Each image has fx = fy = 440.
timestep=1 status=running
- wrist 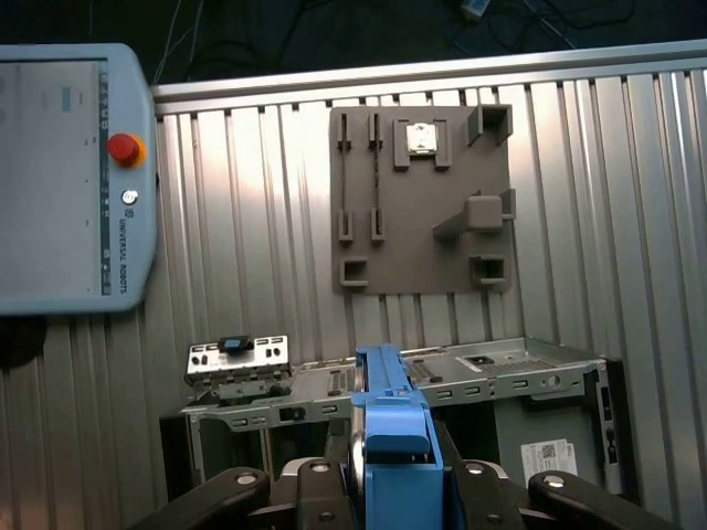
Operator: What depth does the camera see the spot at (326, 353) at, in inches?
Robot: 19.8 in
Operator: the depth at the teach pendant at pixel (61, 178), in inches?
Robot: 18.6 in
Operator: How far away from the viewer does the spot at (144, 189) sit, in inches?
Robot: 18.6 in
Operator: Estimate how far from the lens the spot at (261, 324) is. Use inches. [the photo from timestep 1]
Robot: 19.8 in
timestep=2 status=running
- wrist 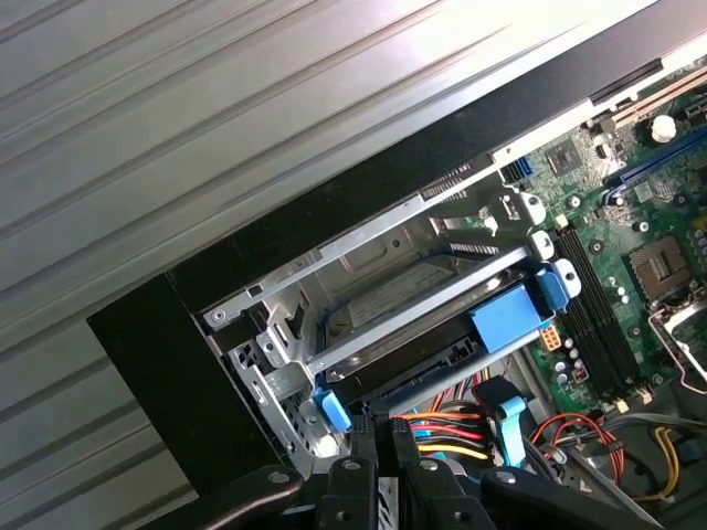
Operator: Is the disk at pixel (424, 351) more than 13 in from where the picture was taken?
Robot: no
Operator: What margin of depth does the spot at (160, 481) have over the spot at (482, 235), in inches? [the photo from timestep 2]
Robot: 4.1 in
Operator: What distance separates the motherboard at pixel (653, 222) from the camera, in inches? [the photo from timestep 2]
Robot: 13.3 in
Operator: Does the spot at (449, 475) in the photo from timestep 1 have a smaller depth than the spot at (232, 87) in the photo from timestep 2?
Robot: yes
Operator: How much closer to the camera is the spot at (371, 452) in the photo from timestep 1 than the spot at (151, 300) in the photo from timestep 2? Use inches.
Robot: 1.9 in
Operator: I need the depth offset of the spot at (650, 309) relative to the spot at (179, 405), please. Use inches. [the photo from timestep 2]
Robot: 6.9 in
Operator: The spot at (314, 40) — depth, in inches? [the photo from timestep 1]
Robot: 53.2 in
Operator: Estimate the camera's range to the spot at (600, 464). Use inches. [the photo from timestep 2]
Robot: 12.6 in
